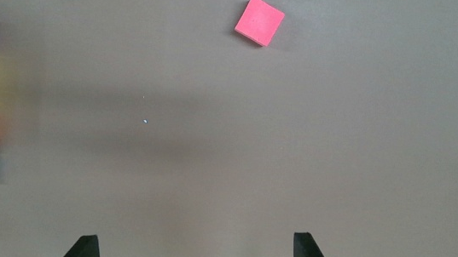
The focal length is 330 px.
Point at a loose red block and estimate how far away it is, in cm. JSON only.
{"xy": [259, 20], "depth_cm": 53.7}
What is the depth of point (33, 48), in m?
0.614
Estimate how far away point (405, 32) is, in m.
0.586
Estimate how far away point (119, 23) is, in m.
0.599
